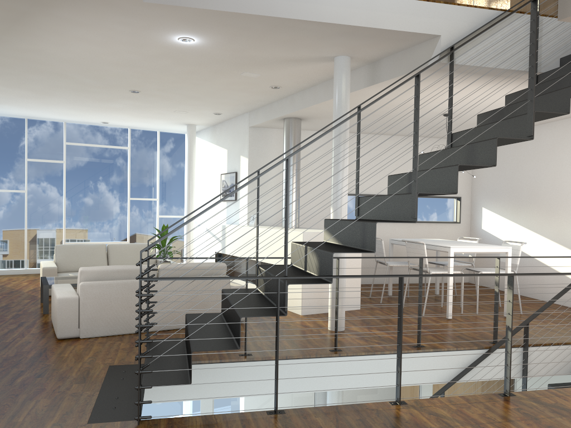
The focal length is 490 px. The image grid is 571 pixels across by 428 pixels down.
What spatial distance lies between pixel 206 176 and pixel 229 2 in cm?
497

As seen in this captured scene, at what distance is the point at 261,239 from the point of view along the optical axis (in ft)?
18.9

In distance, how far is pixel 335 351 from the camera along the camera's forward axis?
3.72 m

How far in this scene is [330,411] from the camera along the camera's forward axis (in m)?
2.60

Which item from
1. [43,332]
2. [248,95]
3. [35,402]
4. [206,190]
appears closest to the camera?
[35,402]

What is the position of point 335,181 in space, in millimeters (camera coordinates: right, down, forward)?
(437, -399, 4327)

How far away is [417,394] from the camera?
477 centimetres

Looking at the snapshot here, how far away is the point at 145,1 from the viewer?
3.25m

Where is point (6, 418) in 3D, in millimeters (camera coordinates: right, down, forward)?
(-1368, 943, 2429)

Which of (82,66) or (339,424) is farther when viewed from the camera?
(82,66)

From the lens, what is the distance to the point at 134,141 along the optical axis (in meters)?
8.45

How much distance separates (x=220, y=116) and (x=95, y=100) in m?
1.74

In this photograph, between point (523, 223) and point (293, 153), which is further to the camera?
point (523, 223)

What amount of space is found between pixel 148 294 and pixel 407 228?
18.4 ft

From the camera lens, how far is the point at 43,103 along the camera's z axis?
6.47 m

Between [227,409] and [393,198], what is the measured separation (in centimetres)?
250

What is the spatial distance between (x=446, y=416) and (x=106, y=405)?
1780 millimetres

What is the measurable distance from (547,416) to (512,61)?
2679 millimetres

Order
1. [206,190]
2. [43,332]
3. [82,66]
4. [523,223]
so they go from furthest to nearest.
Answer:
[206,190] → [523,223] → [82,66] → [43,332]

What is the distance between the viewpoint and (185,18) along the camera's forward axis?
138 inches

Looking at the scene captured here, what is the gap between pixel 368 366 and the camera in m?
3.71

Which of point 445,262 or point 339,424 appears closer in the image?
point 339,424

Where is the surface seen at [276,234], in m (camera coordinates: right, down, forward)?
(-0.10, 0.09, 5.46)
